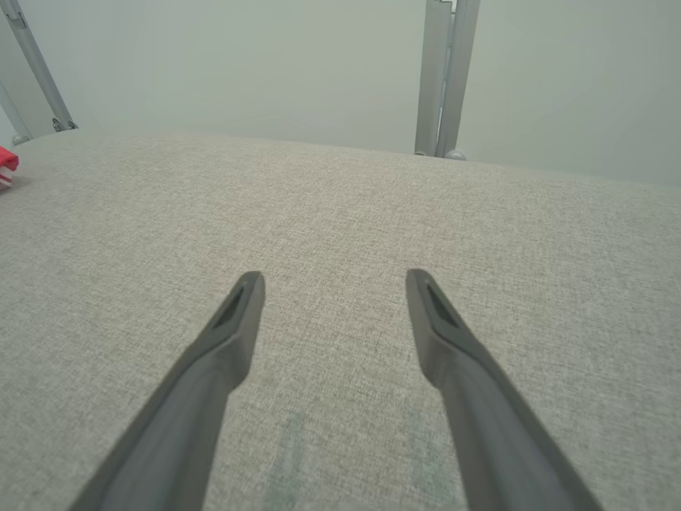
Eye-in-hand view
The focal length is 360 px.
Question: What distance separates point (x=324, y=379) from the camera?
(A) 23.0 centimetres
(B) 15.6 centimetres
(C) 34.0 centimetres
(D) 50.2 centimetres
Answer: (B) 15.6 centimetres

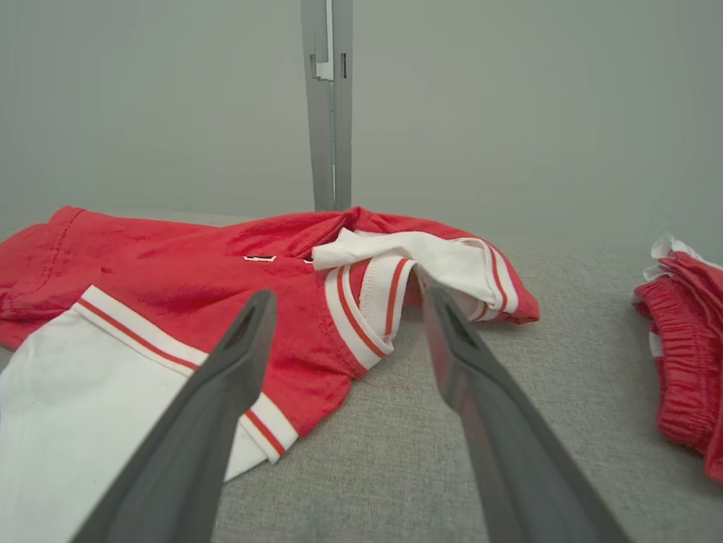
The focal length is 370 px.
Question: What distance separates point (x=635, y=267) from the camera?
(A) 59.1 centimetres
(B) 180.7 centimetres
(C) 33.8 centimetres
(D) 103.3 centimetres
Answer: (C) 33.8 centimetres

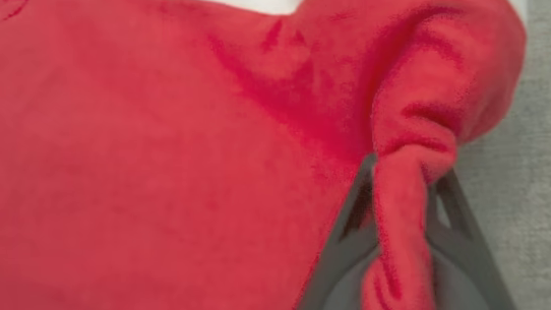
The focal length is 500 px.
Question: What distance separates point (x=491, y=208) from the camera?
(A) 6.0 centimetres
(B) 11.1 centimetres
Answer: (B) 11.1 centimetres

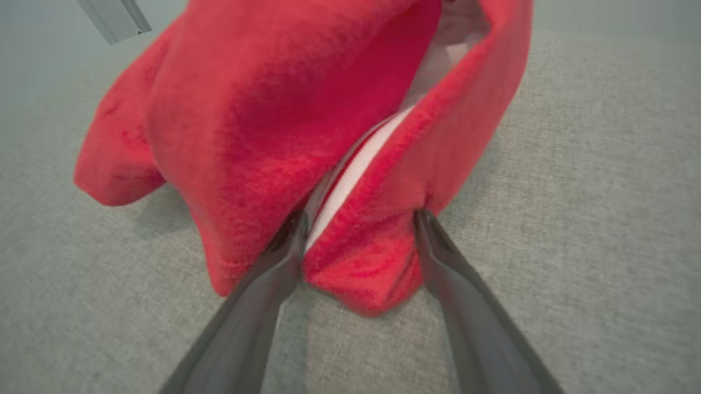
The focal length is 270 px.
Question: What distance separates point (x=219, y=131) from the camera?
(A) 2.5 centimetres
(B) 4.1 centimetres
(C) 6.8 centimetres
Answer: (C) 6.8 centimetres

